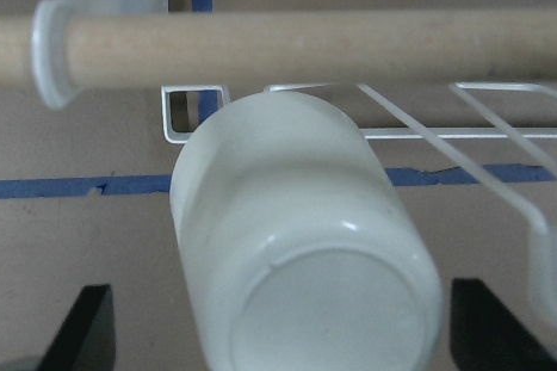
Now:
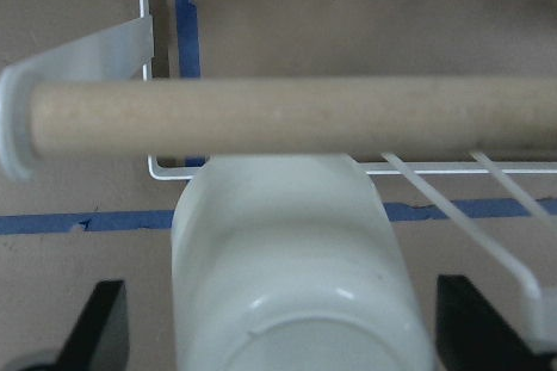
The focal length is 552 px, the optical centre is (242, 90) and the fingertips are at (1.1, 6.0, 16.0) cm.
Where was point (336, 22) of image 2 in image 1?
out of view
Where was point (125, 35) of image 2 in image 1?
out of view
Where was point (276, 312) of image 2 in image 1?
[294, 245]
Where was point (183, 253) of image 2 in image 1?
[191, 203]
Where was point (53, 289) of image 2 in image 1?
[70, 251]
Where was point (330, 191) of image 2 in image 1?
[334, 138]
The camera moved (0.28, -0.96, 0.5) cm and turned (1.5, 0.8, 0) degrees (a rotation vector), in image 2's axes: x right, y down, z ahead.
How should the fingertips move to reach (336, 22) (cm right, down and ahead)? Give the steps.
Same point in image 1: out of view, so can't triangulate
Depth ≈ 26.1 cm
Right of the camera = (x − centre x) × depth ÷ focal length = (336 − 242) × 26.1 ÷ 552 = 4.4 cm
Down from the camera = (y − centre y) × depth ÷ focal length = (22 − 90) × 26.1 ÷ 552 = -3.2 cm
Offset = (right, down, depth) − fingertips = (4.4, -3.2, 26.1) − (1.1, 6.0, 16.0) = (3.3, -9.2, 10.1) cm
Between the fingers? no
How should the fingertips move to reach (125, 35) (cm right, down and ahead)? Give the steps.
Same point in image 1: out of view, so can't triangulate
Depth ≈ 19.9 cm
Right of the camera = (x − centre x) × depth ÷ focal length = (125 − 242) × 19.9 ÷ 552 = -4.2 cm
Down from the camera = (y − centre y) × depth ÷ focal length = (35 − 90) × 19.9 ÷ 552 = -2.0 cm
Offset = (right, down, depth) − fingertips = (-4.2, -2.0, 19.9) − (1.1, 6.0, 16.0) = (-5.3, -8.0, 3.9) cm
Between the fingers? no
